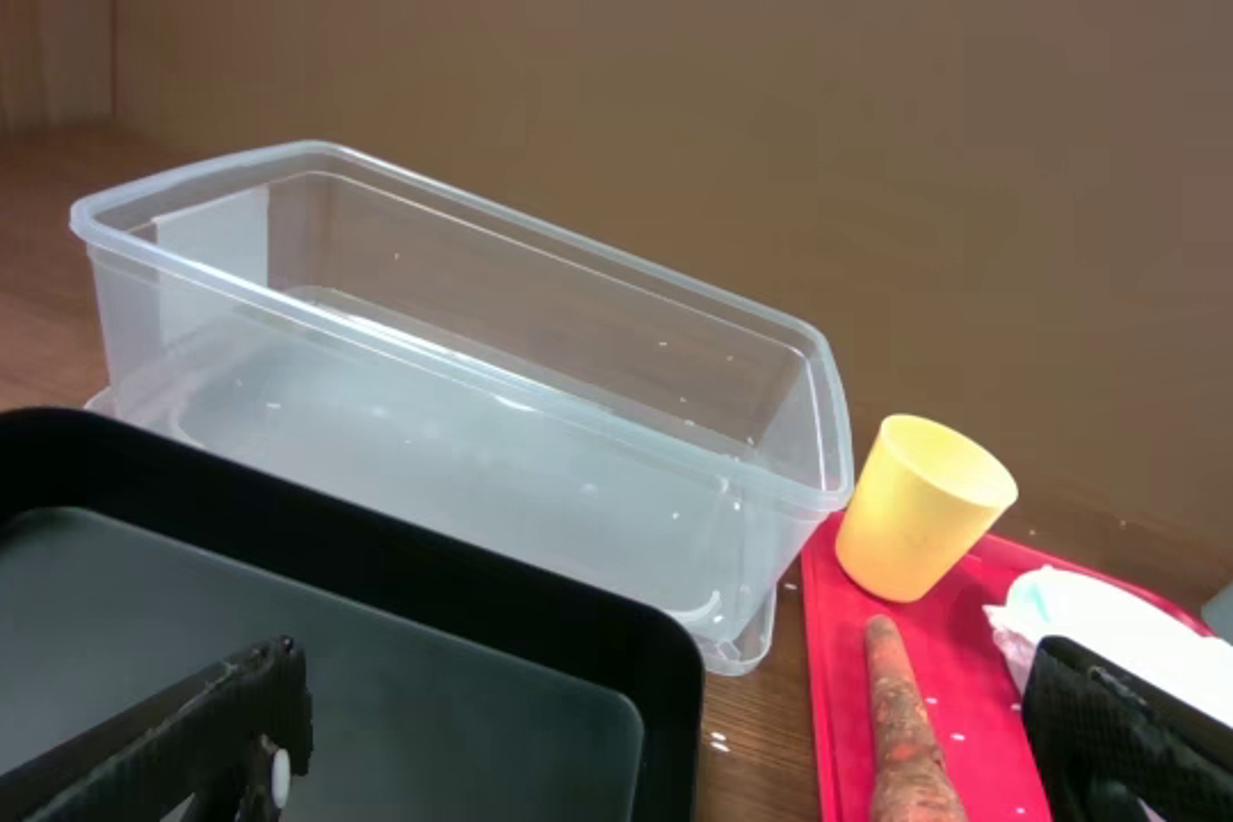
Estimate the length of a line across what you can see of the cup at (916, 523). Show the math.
True size ≈ 10.1 cm
Edge pixels: (880, 597), (961, 435)
Size in the image = sqrt((961 - 880)^2 + (597 - 435)^2) = 181 px
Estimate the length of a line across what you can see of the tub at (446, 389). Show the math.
True size ≈ 30.3 cm
Edge pixels: (73, 205), (819, 522)
Size in the image = sqrt((819 - 73)^2 + (522 - 205)^2) = 811 px
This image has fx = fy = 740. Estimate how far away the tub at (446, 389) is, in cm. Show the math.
Distance from the camera = focal length * true size / size in the image = 740 * 30.3 / 811 = 27.6 cm
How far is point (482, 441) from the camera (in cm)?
30.2
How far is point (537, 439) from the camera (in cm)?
29.5
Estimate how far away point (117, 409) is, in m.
0.317
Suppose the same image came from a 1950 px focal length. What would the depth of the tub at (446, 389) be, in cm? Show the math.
Distance from the camera = focal length * true size / size in the image = 1950 * 30.3 / 811 = 72.9 cm
